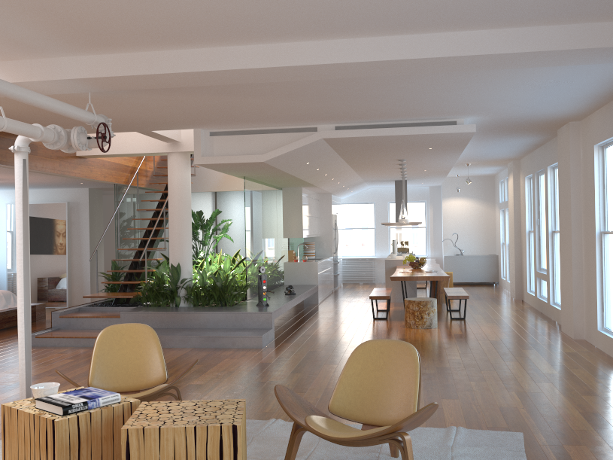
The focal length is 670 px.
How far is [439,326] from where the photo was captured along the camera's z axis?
9634mm

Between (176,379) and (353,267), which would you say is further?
(353,267)

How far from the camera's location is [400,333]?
901 cm

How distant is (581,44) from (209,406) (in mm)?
3445

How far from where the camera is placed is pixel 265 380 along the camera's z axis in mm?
6329

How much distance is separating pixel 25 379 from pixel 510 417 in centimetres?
388

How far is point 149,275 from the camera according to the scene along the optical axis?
1096cm

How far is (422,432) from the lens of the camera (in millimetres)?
4602

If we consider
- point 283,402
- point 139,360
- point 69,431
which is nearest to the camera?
point 69,431

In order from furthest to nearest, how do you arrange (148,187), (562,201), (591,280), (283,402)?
(148,187), (562,201), (591,280), (283,402)

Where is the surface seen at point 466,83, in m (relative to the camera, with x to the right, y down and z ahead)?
(1.44, -1.31, 5.98)

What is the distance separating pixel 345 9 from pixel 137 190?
26.9 feet

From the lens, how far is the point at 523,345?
314 inches

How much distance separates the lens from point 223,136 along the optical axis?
8.37 m

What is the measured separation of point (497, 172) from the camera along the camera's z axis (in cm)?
1579

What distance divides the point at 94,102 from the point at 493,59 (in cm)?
382

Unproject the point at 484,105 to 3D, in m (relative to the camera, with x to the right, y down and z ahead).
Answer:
(1.89, -1.32, 7.11)

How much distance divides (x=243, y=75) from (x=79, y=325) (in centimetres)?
530

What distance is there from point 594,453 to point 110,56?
438 cm

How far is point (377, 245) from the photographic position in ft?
58.5

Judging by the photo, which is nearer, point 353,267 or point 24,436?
point 24,436

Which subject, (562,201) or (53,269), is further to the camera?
(53,269)

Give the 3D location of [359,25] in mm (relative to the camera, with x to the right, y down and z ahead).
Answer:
(357, -1388, 4529)
